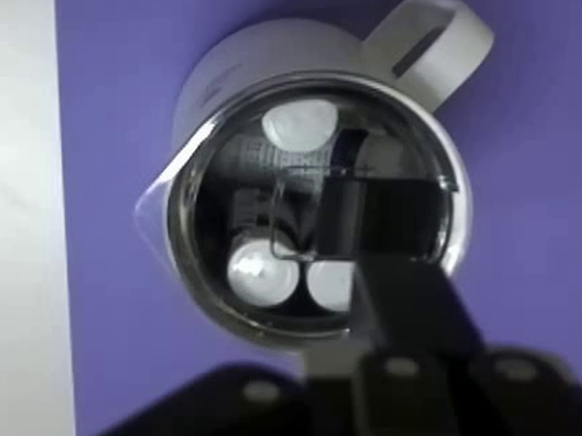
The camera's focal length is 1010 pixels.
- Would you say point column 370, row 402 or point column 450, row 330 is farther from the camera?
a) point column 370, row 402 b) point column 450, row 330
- b) point column 450, row 330
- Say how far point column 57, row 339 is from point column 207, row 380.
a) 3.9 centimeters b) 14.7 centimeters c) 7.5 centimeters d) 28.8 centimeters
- d) 28.8 centimeters
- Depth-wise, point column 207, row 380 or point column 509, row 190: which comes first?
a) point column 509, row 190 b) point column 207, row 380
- b) point column 207, row 380
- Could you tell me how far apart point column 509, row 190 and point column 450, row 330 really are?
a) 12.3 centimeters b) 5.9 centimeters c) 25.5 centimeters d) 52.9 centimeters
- c) 25.5 centimeters
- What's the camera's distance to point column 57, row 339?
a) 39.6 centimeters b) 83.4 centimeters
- a) 39.6 centimeters
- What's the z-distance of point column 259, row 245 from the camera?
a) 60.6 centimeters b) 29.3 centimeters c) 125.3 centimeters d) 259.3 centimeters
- b) 29.3 centimeters
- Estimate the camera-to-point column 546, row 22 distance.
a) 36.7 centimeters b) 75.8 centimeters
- a) 36.7 centimeters
